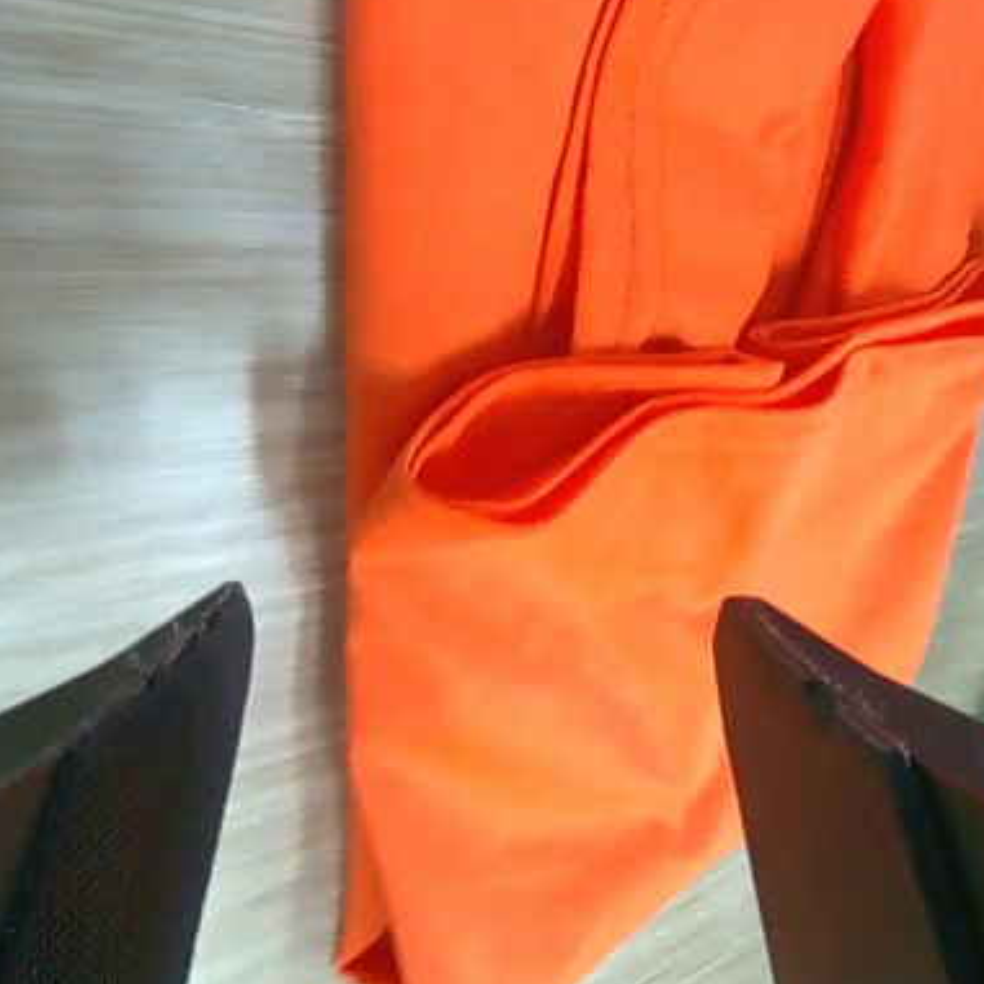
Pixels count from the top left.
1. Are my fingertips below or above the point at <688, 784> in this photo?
Above
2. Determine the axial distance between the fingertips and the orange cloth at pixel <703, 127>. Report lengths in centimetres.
11.4 centimetres
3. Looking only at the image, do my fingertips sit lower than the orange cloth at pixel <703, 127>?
Yes
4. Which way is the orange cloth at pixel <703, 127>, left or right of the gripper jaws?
Right
